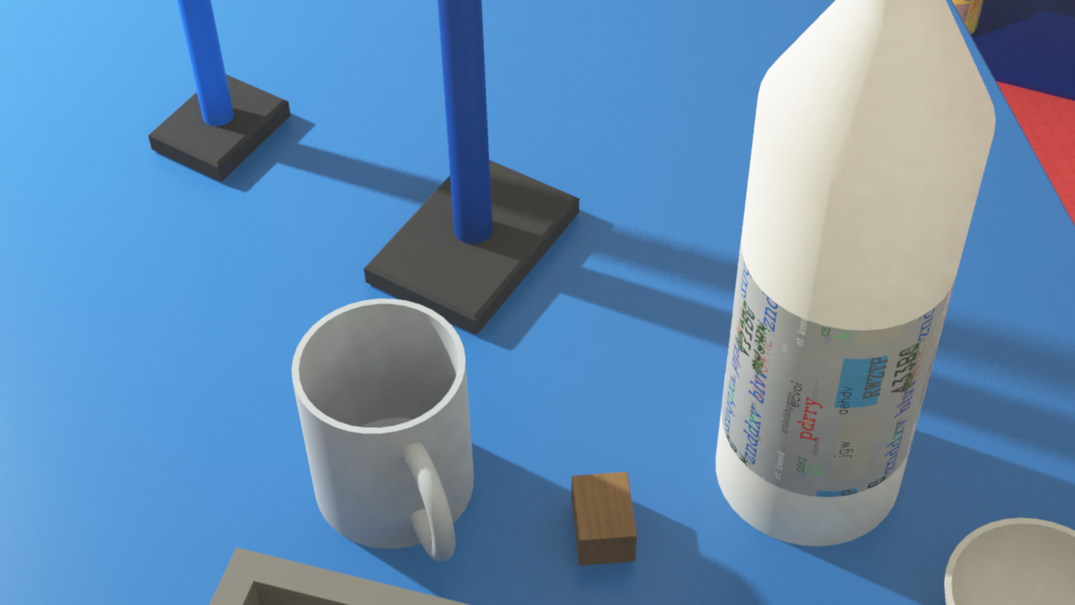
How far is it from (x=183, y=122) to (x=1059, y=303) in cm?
49.0

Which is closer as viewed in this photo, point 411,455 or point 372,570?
point 411,455

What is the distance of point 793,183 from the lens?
2.002 feet

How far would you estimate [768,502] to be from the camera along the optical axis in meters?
0.754

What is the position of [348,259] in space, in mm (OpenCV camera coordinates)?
(-102, -23, 890)

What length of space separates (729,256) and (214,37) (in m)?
0.302

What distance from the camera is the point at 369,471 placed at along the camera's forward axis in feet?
2.372

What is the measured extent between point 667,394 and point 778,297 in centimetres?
17.9

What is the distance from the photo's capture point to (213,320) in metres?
0.863

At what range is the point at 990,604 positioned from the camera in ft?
2.432

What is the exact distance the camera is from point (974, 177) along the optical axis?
610 mm

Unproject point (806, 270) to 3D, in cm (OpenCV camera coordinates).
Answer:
(10.3, -1.2, 63.5)

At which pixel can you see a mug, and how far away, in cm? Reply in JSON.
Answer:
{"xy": [382, 388], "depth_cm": 79.6}

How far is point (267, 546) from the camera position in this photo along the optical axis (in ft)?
2.530

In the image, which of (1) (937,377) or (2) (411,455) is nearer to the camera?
(2) (411,455)

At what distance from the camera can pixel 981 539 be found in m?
0.738

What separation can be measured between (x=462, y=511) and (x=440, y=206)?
189mm

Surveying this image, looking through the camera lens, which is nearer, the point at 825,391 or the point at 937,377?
the point at 825,391
